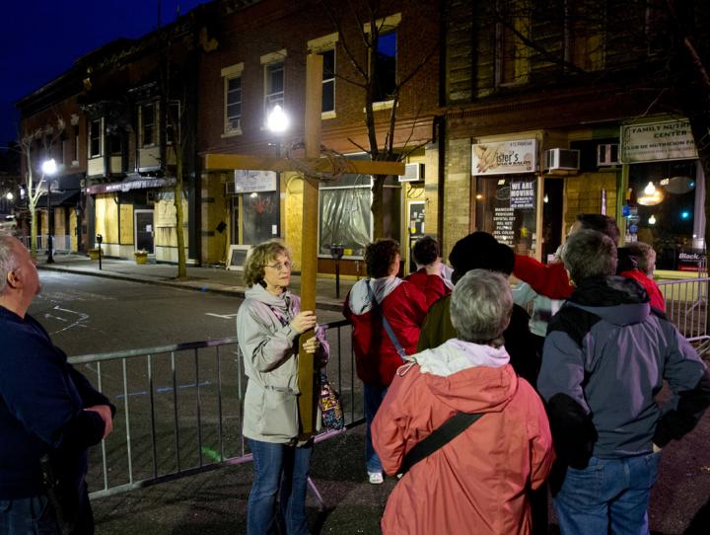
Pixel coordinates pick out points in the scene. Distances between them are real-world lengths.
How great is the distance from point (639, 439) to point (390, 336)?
1.92m

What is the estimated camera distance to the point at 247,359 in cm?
329

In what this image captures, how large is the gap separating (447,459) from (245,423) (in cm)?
155

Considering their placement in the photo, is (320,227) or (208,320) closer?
(208,320)

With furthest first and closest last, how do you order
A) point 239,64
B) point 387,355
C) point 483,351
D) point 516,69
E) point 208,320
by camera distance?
point 239,64
point 516,69
point 208,320
point 387,355
point 483,351

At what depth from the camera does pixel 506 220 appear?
15.2m

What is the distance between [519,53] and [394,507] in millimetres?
13965

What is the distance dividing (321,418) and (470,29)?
45.5 feet

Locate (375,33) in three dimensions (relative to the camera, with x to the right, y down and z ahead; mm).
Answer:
(458, -5305, 13281)

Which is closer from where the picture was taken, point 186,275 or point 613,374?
point 613,374

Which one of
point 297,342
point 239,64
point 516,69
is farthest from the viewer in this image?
point 239,64

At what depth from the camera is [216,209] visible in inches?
943

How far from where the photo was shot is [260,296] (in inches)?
132

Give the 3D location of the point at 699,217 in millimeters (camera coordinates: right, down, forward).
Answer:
(7261, -1049, 12352)

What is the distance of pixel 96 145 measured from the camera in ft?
100

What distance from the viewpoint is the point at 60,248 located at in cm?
3491

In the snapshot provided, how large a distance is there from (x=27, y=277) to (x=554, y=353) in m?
2.22

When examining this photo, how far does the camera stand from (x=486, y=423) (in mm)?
2072

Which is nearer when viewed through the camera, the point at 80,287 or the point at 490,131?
the point at 490,131

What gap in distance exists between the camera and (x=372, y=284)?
4266mm

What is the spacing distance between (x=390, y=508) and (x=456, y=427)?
0.48m

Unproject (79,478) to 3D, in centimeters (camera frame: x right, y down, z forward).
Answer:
(-115, 88, 246)

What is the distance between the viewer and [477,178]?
614 inches
